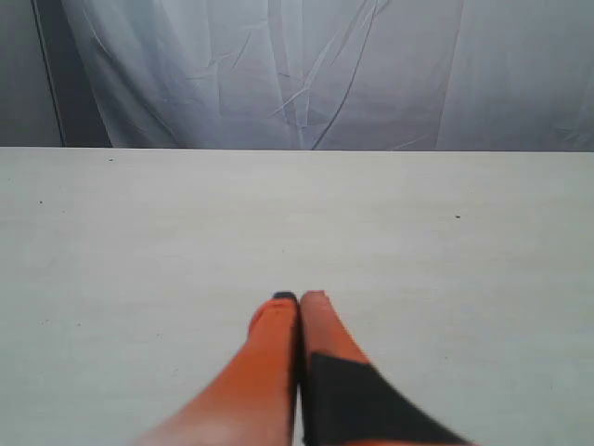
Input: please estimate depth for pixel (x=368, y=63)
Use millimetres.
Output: It's about 768 mm away.
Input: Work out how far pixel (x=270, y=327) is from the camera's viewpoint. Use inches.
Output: About 3.7 in from the camera.
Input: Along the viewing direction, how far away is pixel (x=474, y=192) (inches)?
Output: Its depth is about 23.9 in.
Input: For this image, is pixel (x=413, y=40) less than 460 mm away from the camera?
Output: No.
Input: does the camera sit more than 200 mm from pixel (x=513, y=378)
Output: Yes.
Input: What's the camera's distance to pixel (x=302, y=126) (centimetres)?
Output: The depth is 82.0 cm.
